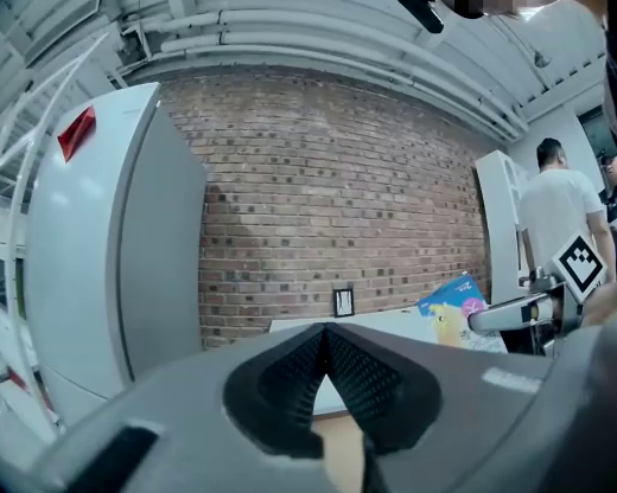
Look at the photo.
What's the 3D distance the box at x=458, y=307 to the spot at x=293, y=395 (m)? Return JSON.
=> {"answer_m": 0.243}
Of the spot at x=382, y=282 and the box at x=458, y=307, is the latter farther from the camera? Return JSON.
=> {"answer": false}
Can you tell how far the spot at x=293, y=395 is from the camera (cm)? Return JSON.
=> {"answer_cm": 7.2}
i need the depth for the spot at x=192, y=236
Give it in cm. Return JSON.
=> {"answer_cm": 74.8}
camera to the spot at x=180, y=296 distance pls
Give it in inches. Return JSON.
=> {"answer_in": 25.0}
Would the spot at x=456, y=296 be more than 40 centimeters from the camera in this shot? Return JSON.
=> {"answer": false}
